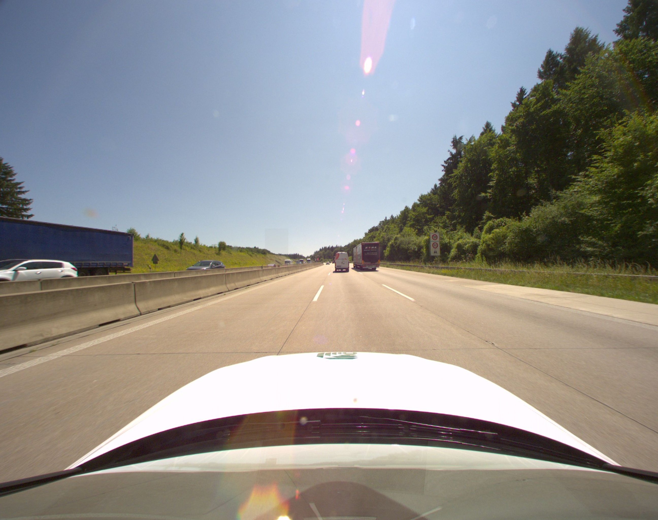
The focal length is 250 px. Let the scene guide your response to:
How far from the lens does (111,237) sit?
796 inches

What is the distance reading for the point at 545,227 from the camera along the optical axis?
17.0 meters

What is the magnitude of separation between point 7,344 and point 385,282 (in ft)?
50.7

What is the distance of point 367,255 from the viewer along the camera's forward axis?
34293 mm

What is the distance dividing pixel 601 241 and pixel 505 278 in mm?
4650

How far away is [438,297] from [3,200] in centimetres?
8624

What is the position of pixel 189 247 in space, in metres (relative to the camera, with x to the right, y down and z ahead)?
(-34.85, -2.51, 59.60)

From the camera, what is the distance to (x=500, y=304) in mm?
8153

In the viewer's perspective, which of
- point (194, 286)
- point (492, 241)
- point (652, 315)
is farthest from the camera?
point (492, 241)

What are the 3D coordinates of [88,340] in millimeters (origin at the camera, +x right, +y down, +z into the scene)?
(-5073, 1681, 5101)

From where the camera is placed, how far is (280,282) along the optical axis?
61.8 feet

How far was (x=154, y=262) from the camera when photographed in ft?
115

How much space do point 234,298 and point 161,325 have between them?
4508 millimetres

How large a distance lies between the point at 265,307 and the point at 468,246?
2675 centimetres

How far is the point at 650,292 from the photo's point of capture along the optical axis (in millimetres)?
8186

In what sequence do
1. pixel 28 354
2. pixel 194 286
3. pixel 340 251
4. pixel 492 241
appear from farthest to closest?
pixel 340 251
pixel 492 241
pixel 194 286
pixel 28 354

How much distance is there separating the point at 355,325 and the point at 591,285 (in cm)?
1122

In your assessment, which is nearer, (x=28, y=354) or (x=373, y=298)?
(x=28, y=354)

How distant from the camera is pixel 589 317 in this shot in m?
6.18

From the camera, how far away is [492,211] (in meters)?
41.6

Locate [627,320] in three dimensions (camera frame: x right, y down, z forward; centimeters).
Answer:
(694, 144, 582)

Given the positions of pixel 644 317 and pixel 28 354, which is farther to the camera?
pixel 644 317

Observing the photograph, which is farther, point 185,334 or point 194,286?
point 194,286
